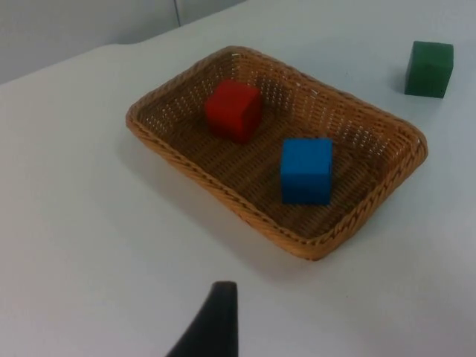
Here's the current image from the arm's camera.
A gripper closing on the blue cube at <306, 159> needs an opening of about 4.9 centimeters.
